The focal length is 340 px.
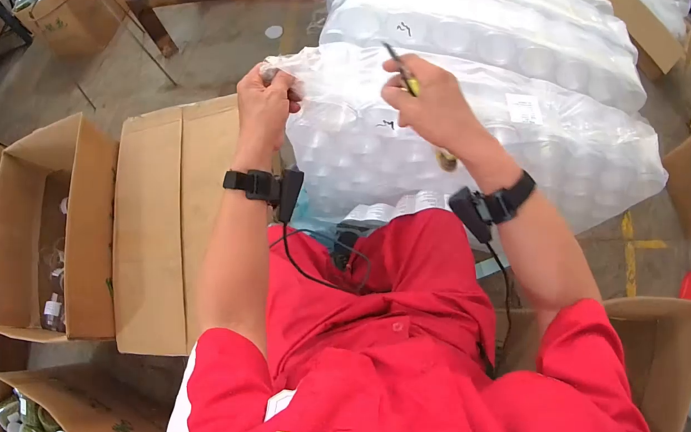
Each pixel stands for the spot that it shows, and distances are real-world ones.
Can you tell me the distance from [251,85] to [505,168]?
32.6cm

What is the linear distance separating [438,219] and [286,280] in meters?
0.313

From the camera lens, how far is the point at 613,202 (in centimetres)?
57.3

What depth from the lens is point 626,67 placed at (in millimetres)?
482

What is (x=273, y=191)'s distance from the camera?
0.427 meters

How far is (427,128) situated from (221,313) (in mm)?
308

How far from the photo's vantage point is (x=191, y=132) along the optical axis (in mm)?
870

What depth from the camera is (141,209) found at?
0.801m

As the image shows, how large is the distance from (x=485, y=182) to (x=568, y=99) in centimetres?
29.3

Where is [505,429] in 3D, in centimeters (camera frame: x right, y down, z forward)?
(12.5, 16.7, 20.6)

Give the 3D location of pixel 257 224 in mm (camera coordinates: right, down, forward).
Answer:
(-103, 10, 396)

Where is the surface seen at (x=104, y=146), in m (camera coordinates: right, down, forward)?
(-0.699, -0.193, 0.800)

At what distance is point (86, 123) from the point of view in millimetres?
713

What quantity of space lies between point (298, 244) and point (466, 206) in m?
0.414

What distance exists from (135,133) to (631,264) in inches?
74.15

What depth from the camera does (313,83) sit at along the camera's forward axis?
45.7cm

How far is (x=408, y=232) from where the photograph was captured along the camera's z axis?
0.711 m

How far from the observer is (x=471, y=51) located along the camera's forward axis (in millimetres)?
562
